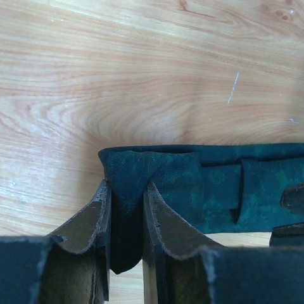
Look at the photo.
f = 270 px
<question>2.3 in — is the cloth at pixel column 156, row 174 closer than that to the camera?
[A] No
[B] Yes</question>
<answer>A</answer>
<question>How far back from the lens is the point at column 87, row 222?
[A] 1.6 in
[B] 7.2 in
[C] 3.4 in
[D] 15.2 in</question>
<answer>C</answer>
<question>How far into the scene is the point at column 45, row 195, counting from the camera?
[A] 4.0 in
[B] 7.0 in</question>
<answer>B</answer>
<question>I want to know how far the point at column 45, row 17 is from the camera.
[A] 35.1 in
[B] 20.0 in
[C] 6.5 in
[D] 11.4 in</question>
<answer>C</answer>
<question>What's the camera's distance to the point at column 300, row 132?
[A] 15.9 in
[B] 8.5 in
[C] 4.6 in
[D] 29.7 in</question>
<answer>B</answer>
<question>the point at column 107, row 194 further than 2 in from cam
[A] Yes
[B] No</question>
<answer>A</answer>
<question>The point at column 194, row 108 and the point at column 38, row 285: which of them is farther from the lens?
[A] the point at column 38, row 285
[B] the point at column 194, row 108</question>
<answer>B</answer>
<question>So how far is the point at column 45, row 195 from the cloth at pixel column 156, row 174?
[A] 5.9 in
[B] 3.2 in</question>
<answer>B</answer>
